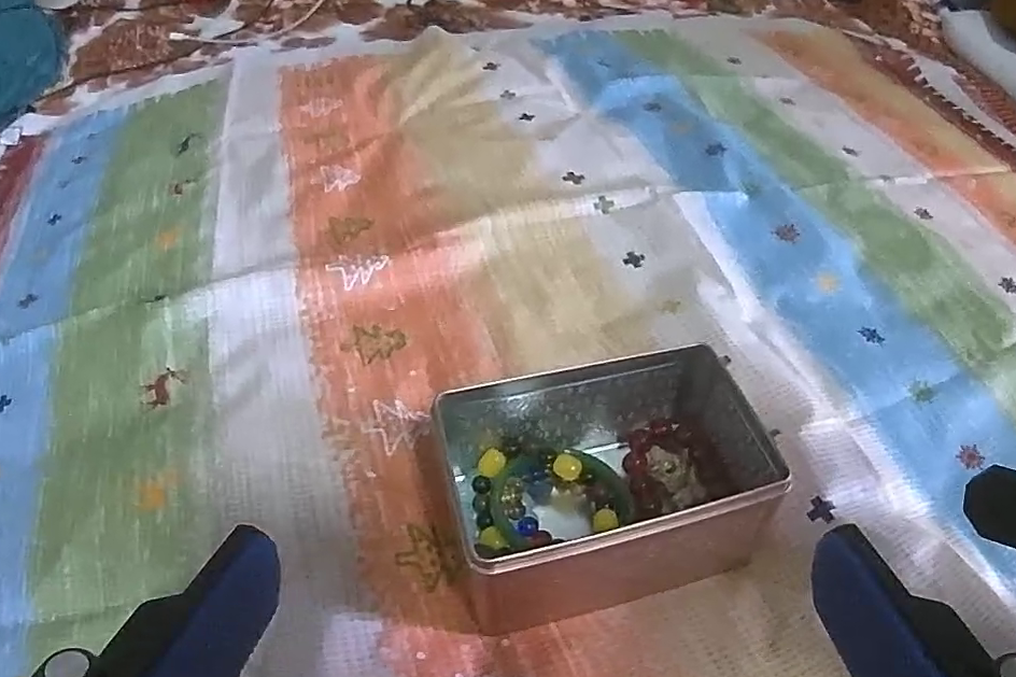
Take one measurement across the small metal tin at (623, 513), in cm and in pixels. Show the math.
True span ≈ 11.0 cm
Endpoints: (588, 365), (643, 595)
Span in the image = sqrt((643 - 588)^2 + (595 - 365)^2) = 236 px
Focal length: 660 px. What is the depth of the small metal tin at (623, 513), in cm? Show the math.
Depth = focal length * true span / span in the image = 660 * 11.0 / 236 = 30.8 cm
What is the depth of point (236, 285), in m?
0.403
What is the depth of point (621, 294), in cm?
44.4
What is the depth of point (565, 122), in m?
0.600
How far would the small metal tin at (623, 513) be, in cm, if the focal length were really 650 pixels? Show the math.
Depth = focal length * true span / span in the image = 650 * 11.0 / 236 = 30.3 cm
